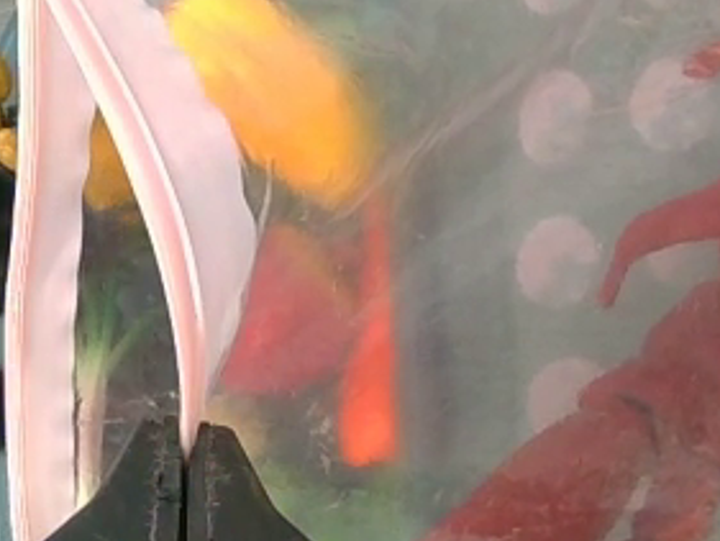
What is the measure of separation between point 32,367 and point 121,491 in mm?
57

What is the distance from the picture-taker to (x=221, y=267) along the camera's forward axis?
0.449 ft

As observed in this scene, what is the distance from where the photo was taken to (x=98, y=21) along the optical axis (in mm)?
142

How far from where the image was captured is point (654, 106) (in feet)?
1.018

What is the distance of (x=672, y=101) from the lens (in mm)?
316

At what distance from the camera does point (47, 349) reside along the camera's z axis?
6.12 inches

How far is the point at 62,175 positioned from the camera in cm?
15.2

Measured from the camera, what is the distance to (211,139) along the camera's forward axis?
5.65 inches

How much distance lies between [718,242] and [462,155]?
11.5 centimetres

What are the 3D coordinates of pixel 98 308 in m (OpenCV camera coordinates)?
(-0.042, 0.006, 0.157)

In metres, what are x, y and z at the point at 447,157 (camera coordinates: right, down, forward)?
(0.019, -0.026, 0.237)

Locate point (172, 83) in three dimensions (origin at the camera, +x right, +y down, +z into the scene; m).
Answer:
(-0.027, -0.027, 0.143)

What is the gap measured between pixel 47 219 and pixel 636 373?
0.648 feet

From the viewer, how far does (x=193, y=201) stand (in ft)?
0.450

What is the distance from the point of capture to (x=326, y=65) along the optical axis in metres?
0.194
